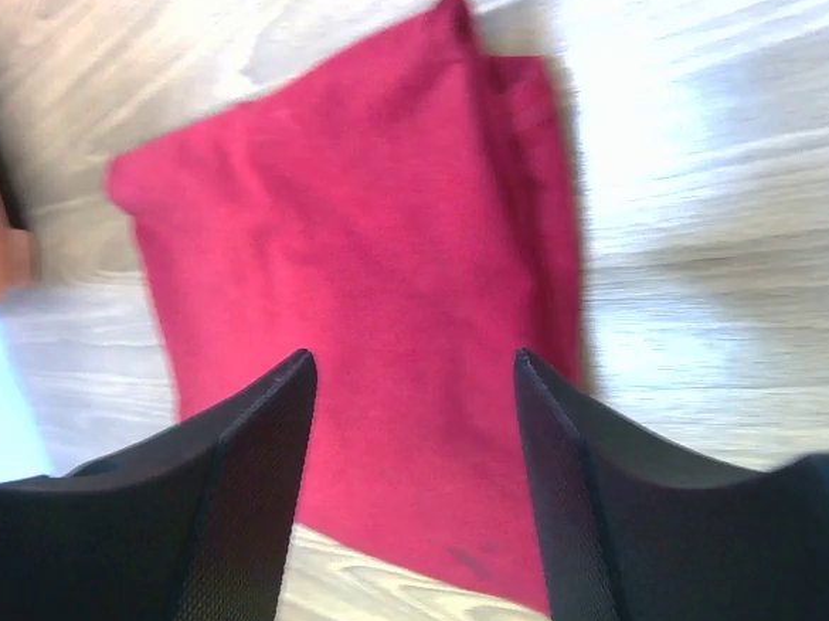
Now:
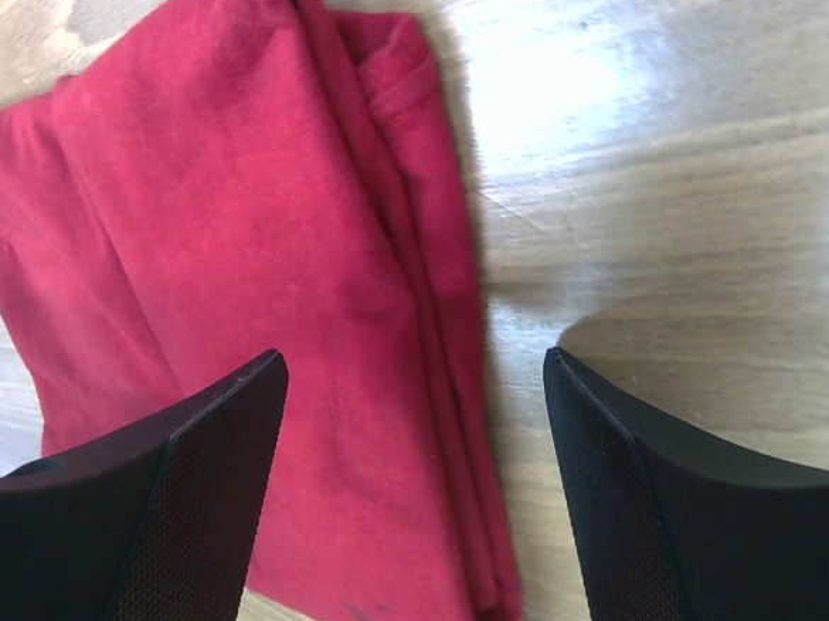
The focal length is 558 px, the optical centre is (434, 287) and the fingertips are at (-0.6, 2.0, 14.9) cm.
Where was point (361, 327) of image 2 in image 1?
[482, 302]
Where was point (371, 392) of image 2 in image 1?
[492, 355]
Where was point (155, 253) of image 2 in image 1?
[312, 246]
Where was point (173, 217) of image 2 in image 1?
[336, 209]
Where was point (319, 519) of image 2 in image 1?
[437, 469]
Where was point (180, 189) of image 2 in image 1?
[346, 186]
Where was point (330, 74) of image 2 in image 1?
[484, 99]
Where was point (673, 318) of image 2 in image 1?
[751, 290]
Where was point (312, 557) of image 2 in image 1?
[424, 507]
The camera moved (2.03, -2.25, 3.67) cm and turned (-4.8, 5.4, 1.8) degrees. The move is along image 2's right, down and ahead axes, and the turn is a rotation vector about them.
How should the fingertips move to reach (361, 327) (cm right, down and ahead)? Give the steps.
In image 1: (482, 302)
Lens distortion: small
Corrected for the turn = (482, 302) rotated by (4.8, -5.4, -1.8) degrees = (429, 255)
Shift in y = 255 - 327 = -72 px
Pixels from centre = 255 - 287 = -32 px
Depth = (focal length × move down - pixels from centre × move ahead) / shift = (558 × (-2.25) - (-32) × 3.67) / (-72) = (-1255.5 - (-117.44)) / (-72) = -1138.06 / (-72) = 15.8 cm
Right of the camera = (x - centre x) × depth / focal length = (361 - 434) × 15.8 / 558 = -2.1 cm
Down from the camera = (y - centre y) × depth / focal length = (327 - 287) × 15.8 / 558 = 1.1 cm
From the fingertips = (right, down, depth) - fingertips = (-2.1, 1.1, 15.8) - (-0.6, 2.0, 14.9) = (-1.5, -0.9, 0.9) cm
If I closed now, would that point be between the fingertips? maybe
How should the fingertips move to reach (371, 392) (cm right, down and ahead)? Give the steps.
In image 1: (492, 355)
Lens distortion: small
Corrected for the turn = (492, 355) rotated by (4.8, -5.4, -1.8) degrees = (440, 307)
Shift in y = 307 - 392 = -85 px
Pixels from centre = 307 - 287 = 20 px
Depth = (focal length × move down - pixels from centre × move ahead) / shift = (558 × (-2.25) - 20 × 3.67) / (-85) = (-1255.5 - 73.4) / (-85) = -1328.9 / (-85) = 15.6 cm
Right of the camera = (x - centre x) × depth / focal length = (371 - 434) × 15.6 / 558 = -1.8 cm
Down from the camera = (y - centre y) × depth / focal length = (392 - 287) × 15.6 / 558 = 2.9 cm
From the fingertips = (right, down, depth) - fingertips = (-1.8, 2.9, 15.6) - (-0.6, 2.0, 14.9) = (-1.2, 0.9, 0.7) cm
If I closed now, would that point be between the fingertips? maybe
